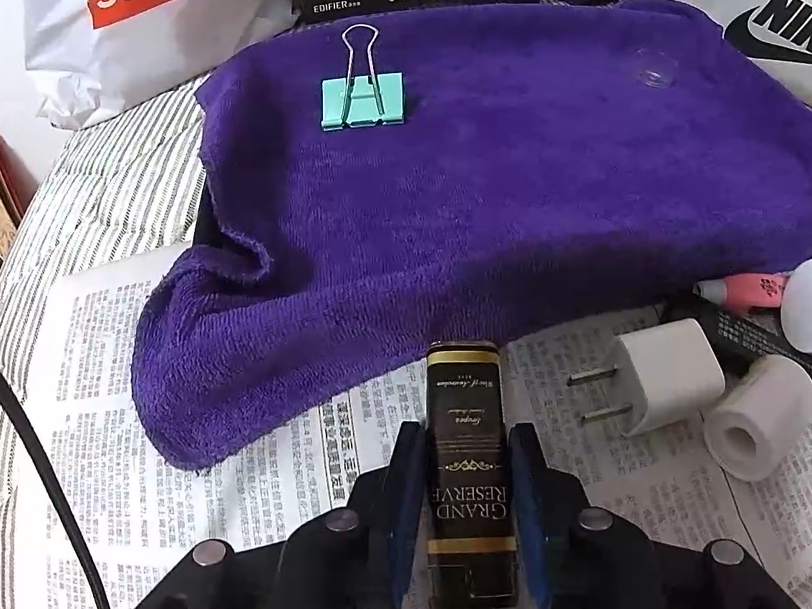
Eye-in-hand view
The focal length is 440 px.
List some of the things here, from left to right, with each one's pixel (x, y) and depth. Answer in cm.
1. teal binder clip: [372, 99]; 19.4 cm
2. white power adapter: [657, 376]; 11.2 cm
3. pink tube: [737, 292]; 14.7 cm

